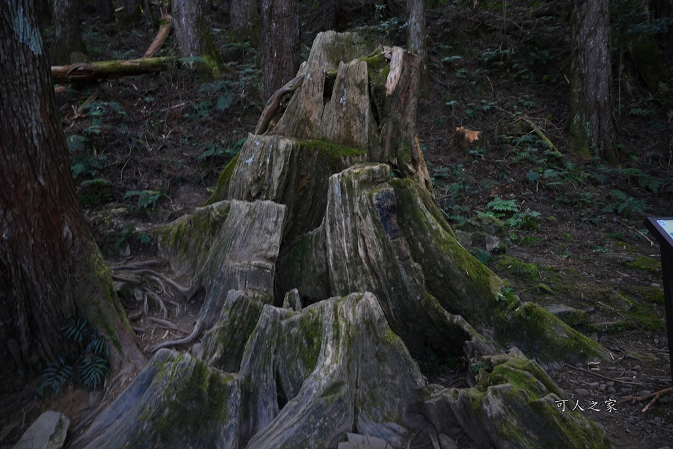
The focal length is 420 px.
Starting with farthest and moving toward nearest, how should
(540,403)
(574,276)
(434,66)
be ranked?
(434,66)
(574,276)
(540,403)

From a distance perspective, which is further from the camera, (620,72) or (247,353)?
(620,72)

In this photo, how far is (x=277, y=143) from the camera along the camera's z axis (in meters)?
5.06

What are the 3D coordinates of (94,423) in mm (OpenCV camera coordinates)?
(-1895, 1558, 3324)

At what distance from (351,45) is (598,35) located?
8.74 m

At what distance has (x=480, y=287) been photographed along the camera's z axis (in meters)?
4.80

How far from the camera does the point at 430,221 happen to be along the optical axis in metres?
4.92

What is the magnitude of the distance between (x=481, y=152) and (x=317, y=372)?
9847mm

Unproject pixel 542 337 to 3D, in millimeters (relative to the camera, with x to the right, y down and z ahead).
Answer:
(2227, 1222, 4594)

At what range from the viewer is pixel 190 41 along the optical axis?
12492 millimetres

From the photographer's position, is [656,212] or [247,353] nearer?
[247,353]

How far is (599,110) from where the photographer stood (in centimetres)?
1150

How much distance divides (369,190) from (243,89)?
7995 millimetres

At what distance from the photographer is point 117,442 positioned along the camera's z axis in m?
2.98

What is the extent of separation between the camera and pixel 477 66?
15.7 m

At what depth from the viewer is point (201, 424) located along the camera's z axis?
3172 millimetres

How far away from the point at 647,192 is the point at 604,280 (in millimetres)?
4887

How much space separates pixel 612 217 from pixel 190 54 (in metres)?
11.8

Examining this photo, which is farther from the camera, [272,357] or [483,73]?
[483,73]

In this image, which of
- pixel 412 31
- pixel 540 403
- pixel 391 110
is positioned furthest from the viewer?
pixel 412 31

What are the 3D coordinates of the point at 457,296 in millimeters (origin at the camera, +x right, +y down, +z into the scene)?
(1373, 815, 4836)

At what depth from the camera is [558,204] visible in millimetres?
9789

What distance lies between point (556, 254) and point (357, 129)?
481cm
